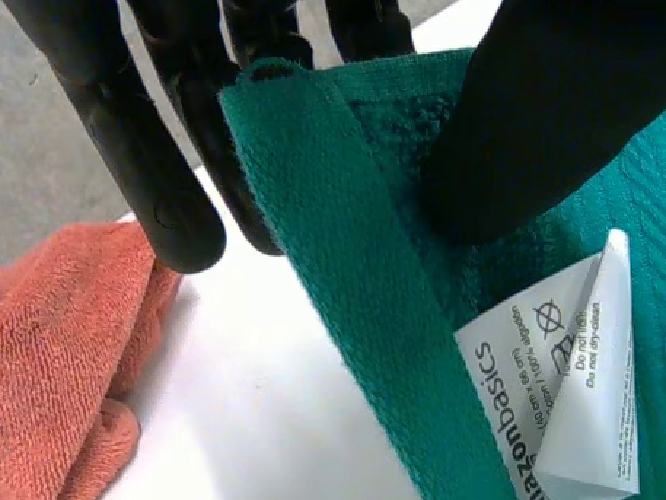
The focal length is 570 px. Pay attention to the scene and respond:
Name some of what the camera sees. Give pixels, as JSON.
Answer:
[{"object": "label", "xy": [557, 403]}, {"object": "towel", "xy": [367, 330]}]

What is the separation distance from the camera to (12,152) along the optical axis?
53.9cm

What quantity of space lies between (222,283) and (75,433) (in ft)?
0.48

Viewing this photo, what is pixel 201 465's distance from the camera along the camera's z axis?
0.24m

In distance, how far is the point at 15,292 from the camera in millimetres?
234

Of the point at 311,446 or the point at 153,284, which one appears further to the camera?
the point at 153,284

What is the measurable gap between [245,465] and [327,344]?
67mm

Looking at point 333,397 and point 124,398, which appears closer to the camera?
point 333,397

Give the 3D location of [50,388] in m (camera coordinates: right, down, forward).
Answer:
(-0.116, 0.057, 0.233)

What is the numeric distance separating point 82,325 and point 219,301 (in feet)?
0.35

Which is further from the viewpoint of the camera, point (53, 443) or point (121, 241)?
point (121, 241)

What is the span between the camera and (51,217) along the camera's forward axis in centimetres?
57.1

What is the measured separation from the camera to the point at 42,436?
0.23 meters

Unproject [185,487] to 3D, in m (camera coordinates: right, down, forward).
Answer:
(-0.062, 0.100, 0.238)

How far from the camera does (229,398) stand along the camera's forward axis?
272 mm

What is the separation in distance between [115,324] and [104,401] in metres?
0.04

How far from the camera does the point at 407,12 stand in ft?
2.20

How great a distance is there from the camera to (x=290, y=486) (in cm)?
21.6
